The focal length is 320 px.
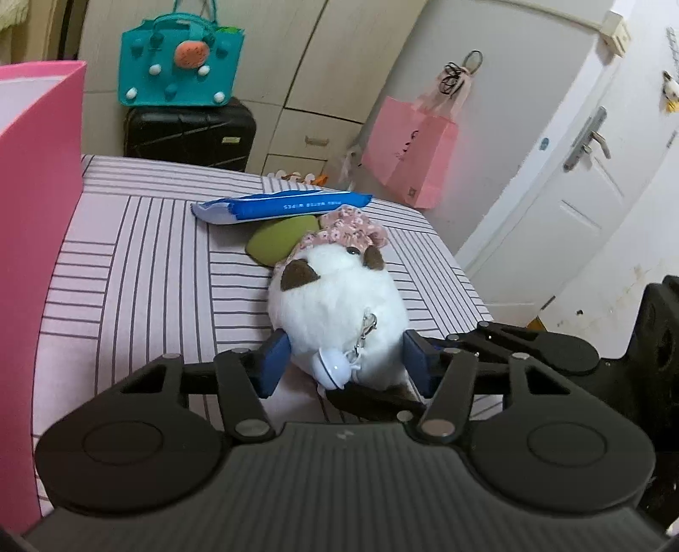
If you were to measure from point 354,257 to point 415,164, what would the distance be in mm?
751

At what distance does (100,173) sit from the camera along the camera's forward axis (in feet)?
0.70

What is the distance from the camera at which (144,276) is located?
0.17m

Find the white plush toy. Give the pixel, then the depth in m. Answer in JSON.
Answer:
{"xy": [337, 297], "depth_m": 0.145}

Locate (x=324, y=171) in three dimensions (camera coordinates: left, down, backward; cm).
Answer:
(7.1, -35.6, -121.8)

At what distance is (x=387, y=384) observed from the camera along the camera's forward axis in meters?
0.15

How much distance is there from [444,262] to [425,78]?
832 millimetres

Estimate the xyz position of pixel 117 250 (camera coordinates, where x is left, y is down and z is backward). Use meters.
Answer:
(0.154, -0.008, -0.176)

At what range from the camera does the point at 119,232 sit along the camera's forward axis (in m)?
0.19

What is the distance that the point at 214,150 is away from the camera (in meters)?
0.73

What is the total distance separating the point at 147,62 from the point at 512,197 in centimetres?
93.8

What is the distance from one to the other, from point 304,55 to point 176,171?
31.76 inches

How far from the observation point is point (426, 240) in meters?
0.37

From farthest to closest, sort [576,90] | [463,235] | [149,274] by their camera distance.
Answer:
[463,235] → [576,90] → [149,274]

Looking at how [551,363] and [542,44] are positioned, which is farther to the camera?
[542,44]

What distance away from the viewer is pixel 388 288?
0.528 feet

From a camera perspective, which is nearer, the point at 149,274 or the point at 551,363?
the point at 551,363

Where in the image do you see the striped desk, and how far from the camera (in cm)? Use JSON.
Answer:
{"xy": [140, 254], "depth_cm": 18.4}

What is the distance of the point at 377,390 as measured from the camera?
0.15 m
